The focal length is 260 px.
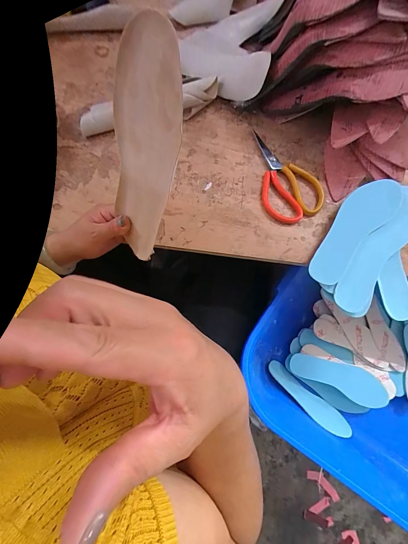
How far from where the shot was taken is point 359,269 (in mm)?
407

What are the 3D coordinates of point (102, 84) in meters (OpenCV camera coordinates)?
(-0.197, -0.359, 0.531)

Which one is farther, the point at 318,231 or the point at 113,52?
the point at 113,52

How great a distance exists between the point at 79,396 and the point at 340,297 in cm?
37.0

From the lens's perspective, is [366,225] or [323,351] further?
[323,351]

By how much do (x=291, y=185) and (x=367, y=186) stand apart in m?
0.12

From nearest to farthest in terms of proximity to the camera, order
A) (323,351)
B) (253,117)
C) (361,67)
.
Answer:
(361,67)
(253,117)
(323,351)

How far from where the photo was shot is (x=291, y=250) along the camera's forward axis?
0.44 meters

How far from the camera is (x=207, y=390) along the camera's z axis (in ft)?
0.42

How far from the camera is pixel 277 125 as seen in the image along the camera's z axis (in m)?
0.51

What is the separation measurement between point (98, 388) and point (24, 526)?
81 mm

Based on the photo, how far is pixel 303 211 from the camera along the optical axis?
45.6 centimetres

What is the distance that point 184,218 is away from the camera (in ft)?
1.48

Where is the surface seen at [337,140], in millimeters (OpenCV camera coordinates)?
(219, -214, 441)

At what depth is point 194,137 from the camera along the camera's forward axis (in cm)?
49.9

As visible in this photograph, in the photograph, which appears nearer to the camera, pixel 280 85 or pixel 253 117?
pixel 280 85

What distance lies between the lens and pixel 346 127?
441 millimetres

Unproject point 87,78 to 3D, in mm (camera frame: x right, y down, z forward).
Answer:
(-224, -372, 532)

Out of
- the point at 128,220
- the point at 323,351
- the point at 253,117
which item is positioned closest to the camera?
the point at 128,220

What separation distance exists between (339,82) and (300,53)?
73 mm

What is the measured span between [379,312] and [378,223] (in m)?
0.32

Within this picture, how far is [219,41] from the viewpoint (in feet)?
1.87

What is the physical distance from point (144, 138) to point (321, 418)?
62.4 cm
